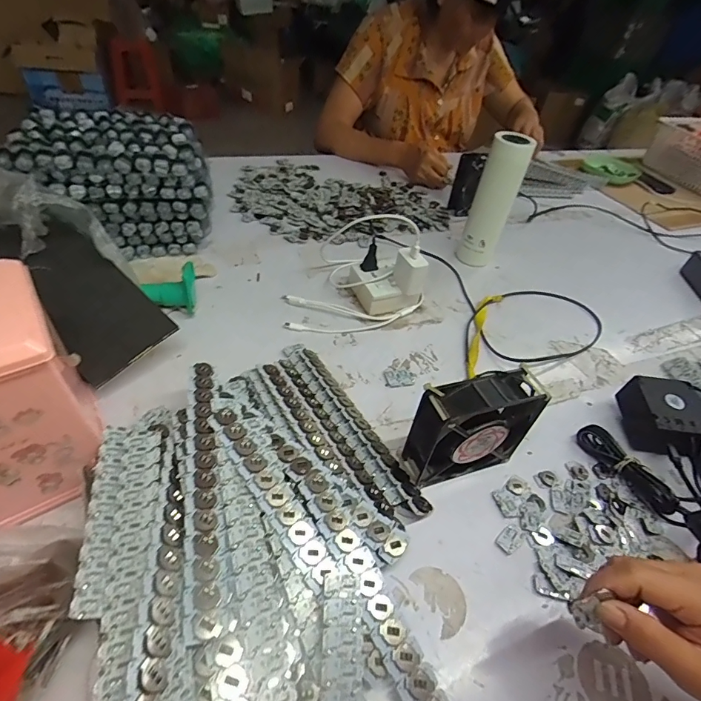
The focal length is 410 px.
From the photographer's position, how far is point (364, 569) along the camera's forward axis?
0.34 m

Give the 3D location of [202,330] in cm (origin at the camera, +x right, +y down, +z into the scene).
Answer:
(-20.4, -2.7, 56.7)

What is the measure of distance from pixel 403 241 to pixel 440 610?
2.037ft

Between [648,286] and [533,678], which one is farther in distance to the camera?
[648,286]

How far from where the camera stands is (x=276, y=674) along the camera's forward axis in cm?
27.9

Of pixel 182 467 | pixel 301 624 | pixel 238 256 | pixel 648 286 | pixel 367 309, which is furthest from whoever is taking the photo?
pixel 648 286

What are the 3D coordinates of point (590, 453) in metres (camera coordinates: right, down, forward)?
(0.278, 0.120, 0.476)

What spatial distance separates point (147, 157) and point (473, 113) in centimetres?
100.8

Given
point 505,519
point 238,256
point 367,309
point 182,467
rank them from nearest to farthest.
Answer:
point 182,467 < point 505,519 < point 367,309 < point 238,256

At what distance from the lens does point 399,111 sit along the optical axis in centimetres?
113.1

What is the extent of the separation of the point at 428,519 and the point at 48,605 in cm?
30.5

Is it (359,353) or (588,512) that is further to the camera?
(359,353)

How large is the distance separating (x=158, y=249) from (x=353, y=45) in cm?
79.6

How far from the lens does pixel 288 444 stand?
403 millimetres

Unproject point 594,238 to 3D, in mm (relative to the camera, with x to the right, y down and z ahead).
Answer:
(545, -249, 917)

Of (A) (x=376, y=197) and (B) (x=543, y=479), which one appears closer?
(B) (x=543, y=479)

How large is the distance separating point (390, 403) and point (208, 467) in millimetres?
230

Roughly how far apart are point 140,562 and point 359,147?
1044 millimetres

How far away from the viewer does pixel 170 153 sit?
60.3 centimetres

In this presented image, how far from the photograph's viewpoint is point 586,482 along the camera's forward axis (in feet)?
1.48

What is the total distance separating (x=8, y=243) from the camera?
475mm

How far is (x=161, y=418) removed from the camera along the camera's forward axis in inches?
17.17

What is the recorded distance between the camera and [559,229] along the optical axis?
3.044ft
